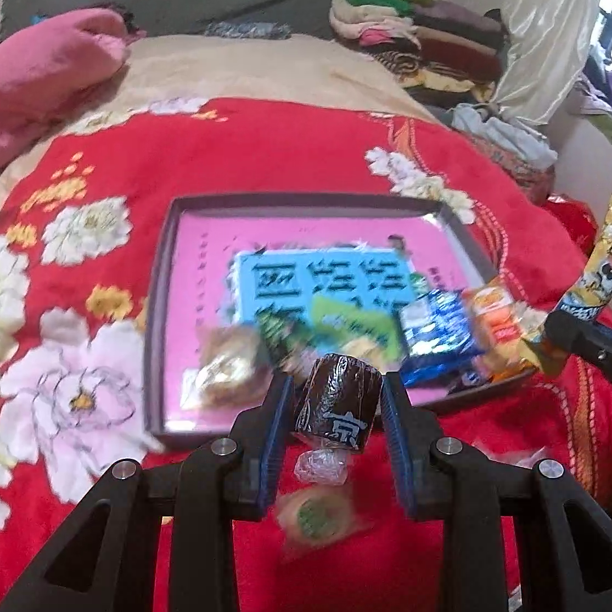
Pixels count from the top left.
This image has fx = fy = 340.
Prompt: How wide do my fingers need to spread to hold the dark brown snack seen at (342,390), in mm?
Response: 24 mm

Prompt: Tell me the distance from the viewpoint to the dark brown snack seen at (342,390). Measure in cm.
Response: 10.4 cm

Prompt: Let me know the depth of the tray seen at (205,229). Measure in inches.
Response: 11.9 in

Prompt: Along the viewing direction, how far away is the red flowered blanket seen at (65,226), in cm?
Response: 24.9 cm

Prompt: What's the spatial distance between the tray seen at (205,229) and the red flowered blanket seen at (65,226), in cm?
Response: 15.3 cm

